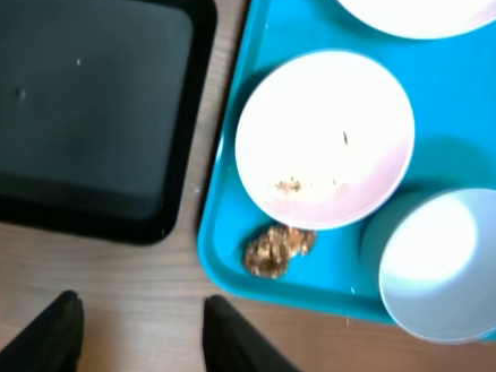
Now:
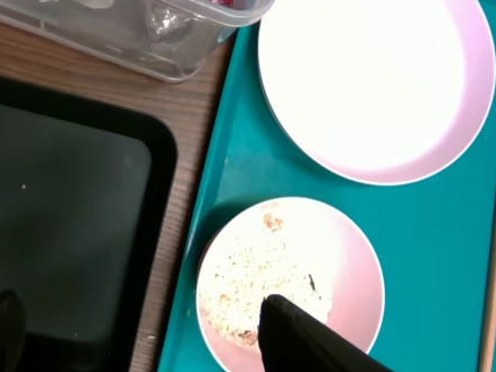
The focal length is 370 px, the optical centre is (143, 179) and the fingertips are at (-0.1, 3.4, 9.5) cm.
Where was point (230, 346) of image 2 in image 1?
[268, 196]
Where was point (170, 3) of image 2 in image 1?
out of view
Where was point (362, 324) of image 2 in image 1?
[386, 172]
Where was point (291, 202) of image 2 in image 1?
[327, 56]
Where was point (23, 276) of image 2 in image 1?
[84, 142]
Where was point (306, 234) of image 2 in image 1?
[342, 91]
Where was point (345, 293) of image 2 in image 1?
[376, 145]
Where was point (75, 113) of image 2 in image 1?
out of view
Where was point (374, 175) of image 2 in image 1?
[421, 29]
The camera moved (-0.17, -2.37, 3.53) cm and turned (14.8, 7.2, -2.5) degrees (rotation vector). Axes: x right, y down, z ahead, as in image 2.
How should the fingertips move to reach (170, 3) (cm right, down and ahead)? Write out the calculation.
Match in image 1: out of view, so can't triangulate
Estimated depth: about 16.9 cm
Right of the camera = (x - centre x) * depth / focal length = (170 - 143) * 16.9 / 370 = 1.2 cm
Down from the camera = (y - centre y) * depth / focal length = (3 - 179) * 16.9 / 370 = -8.0 cm
Offset = (right, down, depth) - fingertips = (1.2, -8.0, 16.9) - (-0.1, 3.4, 9.5) = (1.3, -11.4, 7.4) cm
Is that point where the fingertips would close? no
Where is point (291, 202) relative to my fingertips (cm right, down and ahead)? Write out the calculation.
Match in image 1: (327, 56)
Lens distortion: small
With the camera's turn undone = (327, 56) rotated by (-14.8, -7.2, 2.5) degrees = (268, 166)
Disparity in y = 166 - 202 = -36 px
Pixels from centre = 166 - 179 = -13 px
Depth = (focal length * move down - pixels from centre * move ahead) / disparity = (370 * (-2.37) - (-13) * 3.53) / (-36) = (-876.9 - (-45.89)) / (-36) = -831.01 / (-36) = 23.1 cm
Right of the camera = (x - centre x) * depth / focal length = (291 - 143) * 23.1 / 370 = 9.2 cm
Down from the camera = (y - centre y) * depth / focal length = (202 - 179) * 23.1 / 370 = 1.4 cm
Offset = (right, down, depth) - fingertips = (9.2, 1.4, 23.1) - (-0.1, 3.4, 9.5) = (9.3, -2.0, 13.6) cm
Is that point where the fingertips would close? no
